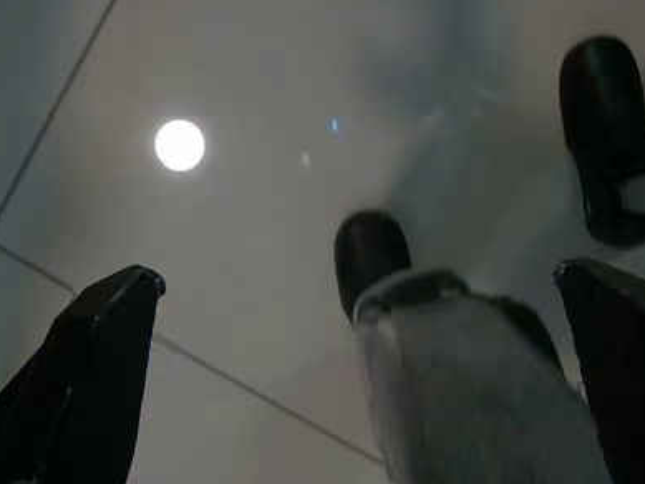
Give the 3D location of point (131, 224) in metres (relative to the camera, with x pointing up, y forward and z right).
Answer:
(0.018, 0.666, -0.191)

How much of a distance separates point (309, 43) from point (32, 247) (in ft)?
1.131

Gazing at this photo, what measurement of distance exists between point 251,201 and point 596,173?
331mm

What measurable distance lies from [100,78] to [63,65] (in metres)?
0.037

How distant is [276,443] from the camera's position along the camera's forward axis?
28.14 inches

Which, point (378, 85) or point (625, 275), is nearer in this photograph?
point (625, 275)

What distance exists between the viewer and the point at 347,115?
2.112ft

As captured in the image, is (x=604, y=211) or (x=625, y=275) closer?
(x=625, y=275)

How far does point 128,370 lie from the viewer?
3.79 inches

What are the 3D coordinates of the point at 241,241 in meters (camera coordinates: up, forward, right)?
(0.002, 0.670, -0.081)

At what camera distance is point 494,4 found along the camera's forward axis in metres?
0.621

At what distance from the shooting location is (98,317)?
0.289 ft

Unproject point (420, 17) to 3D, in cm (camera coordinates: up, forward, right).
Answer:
(21.2, 62.3, 9.2)

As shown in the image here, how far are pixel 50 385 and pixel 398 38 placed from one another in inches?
23.48

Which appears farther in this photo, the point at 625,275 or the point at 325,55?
the point at 325,55

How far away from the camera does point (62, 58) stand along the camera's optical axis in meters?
0.627

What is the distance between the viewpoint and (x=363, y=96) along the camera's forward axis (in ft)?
2.098

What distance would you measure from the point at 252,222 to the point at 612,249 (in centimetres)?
35.9

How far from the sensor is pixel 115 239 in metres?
0.669

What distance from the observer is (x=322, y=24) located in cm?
62.3

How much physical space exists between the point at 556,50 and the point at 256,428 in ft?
1.572
